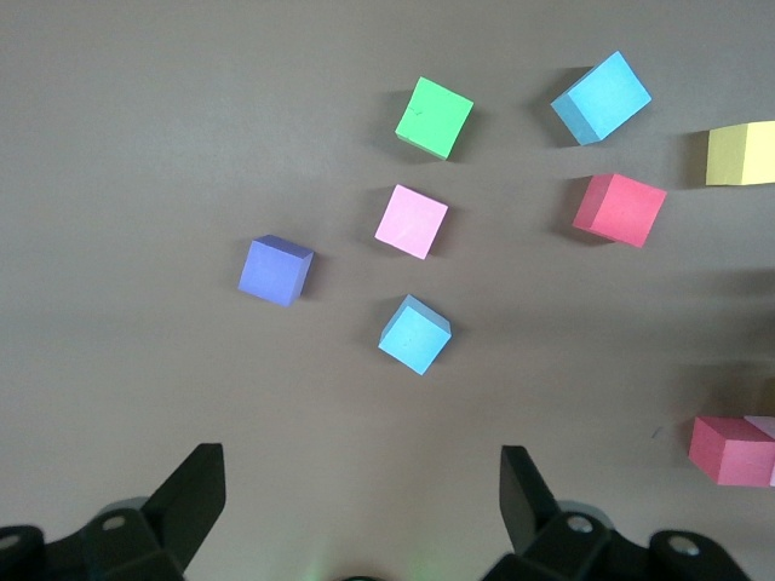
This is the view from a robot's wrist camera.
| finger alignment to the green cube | Right by 5.7 cm / up by 22.0 cm. |
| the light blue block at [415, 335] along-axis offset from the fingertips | 36.6 cm. |
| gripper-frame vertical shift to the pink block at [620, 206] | Up by 12.6 cm. |
